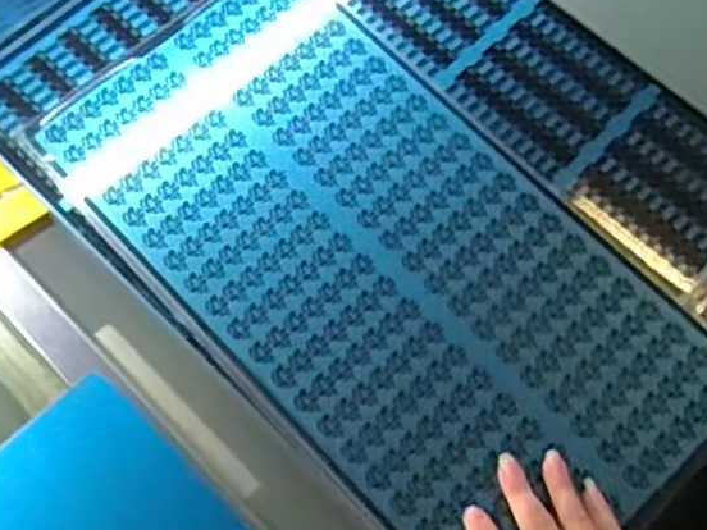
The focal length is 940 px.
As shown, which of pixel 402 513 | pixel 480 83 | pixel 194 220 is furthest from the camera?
pixel 480 83

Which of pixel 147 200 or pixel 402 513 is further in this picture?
pixel 147 200

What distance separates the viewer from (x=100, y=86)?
2.312ft

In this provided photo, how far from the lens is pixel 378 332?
2.135ft

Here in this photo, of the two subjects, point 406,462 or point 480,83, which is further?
point 480,83

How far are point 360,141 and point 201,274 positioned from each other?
159 mm

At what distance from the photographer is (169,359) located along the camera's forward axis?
2.089 ft

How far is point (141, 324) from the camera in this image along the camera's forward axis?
2.110 ft

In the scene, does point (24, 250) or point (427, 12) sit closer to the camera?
point (24, 250)

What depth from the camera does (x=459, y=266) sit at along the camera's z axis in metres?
0.68

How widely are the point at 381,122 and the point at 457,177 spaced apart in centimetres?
7.2

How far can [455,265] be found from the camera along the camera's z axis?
26.56 inches

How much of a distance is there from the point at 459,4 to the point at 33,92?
1.125 feet

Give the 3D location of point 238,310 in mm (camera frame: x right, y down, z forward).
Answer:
(-80, 32, 647)

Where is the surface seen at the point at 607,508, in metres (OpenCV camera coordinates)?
(0.159, 0.153, 0.600)

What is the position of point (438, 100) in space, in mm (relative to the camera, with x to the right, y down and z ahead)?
(65, -126, 727)

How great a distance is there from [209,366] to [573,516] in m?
0.25

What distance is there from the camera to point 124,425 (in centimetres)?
61.7

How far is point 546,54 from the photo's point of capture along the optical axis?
752mm

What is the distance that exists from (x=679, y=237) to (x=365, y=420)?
0.27 metres

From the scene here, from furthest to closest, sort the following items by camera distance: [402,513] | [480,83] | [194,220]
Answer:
[480,83], [194,220], [402,513]

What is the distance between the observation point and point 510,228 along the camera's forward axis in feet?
2.27

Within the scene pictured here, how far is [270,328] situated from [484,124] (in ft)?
0.76
